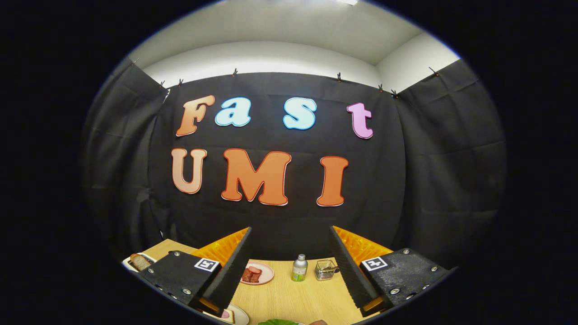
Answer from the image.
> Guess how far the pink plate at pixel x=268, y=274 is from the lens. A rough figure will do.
The pink plate at pixel x=268, y=274 sits about 50 cm away.
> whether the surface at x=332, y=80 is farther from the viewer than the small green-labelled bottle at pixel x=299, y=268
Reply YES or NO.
YES
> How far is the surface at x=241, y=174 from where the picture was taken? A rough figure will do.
73 cm or so.
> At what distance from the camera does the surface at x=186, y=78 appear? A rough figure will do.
Estimated at 89 cm.
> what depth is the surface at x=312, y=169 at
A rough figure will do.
Around 74 cm.
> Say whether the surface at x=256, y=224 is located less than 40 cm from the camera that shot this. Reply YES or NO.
NO
